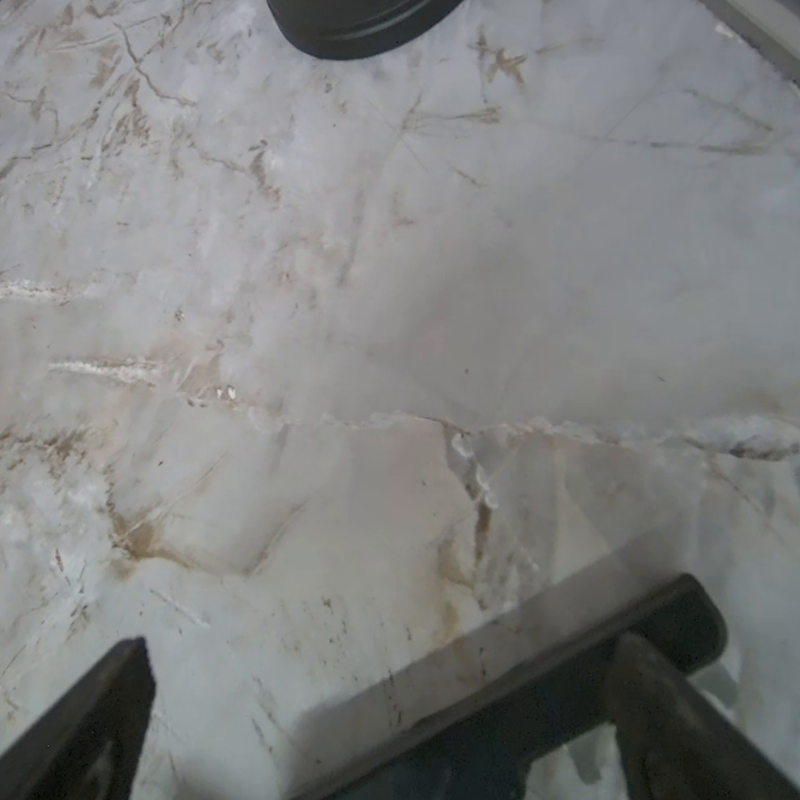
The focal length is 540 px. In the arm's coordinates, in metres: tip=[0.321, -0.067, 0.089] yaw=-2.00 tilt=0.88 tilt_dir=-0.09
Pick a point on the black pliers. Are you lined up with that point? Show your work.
Black pliers: at (499, 702)
Spot straight below the gripper: (478, 629)
Gap right in the image: about 0.009 m
Gap up in the image: about -0.013 m
Image right, in the arm's axes = (cos(yaw), sin(yaw)) = (cos(-2.00), sin(-2.00)) = (-0.416, -0.909)
Image up, in the arm's axes = (-sin(yaw), cos(yaw)) = (0.909, -0.416)
Move = gap right * image right + gap up * image up = 0.009 * (-0.416, -0.909) + (-0.013) * (0.909, -0.416) = (-0.016, -0.003) m
Goal = tip + move = (0.321, -0.067) + (-0.016, -0.003) = (0.305, -0.070) m
Distance to move = sqrt((-0.016)^2 + (-0.003)^2) = 0.016 m
Lined up (within 0.02 m)? 0.016 < 0.02, so yes
